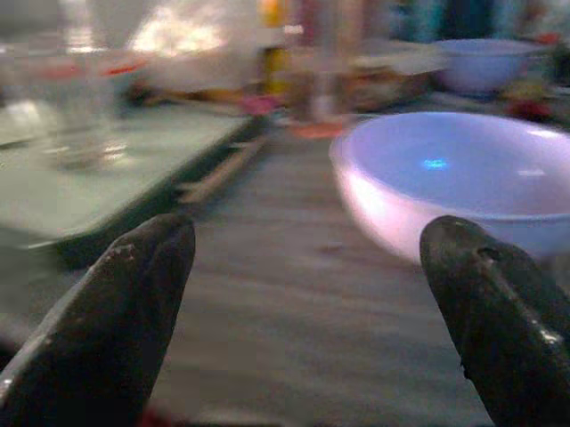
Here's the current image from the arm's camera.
The camera is separated from the surface at [316, 40] by 35.4 cm.
From where the picture was taken, the surface at [453, 326] is about 8.0 cm away.
The distance from the camera to the surface at [386, 131] is 25.4 cm.
Relative to the camera, the surface at [444, 234] sits at a depth of 8.7 cm.
The camera depth at the surface at [357, 180] is 17.9 cm.
The range from the camera to the surface at [166, 74] is 43.3 cm.
Looking through the camera, the surface at [161, 253] is about 7.4 cm away.
